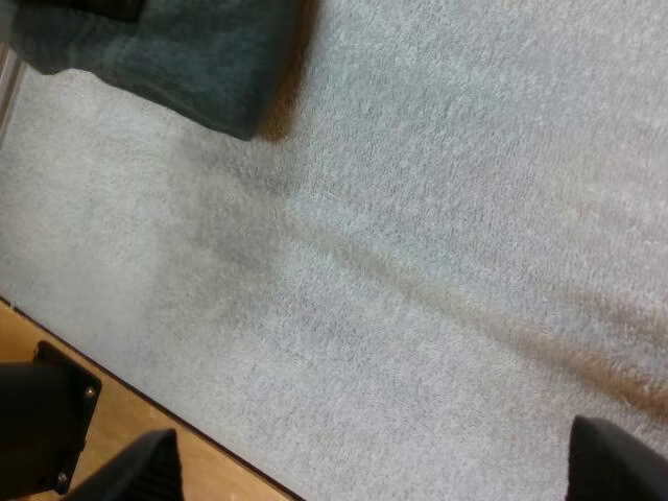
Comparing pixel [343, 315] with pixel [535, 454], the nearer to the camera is pixel [535, 454].
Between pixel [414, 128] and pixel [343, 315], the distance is 0.13 meters.
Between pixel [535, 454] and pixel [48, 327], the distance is 0.43 meters.
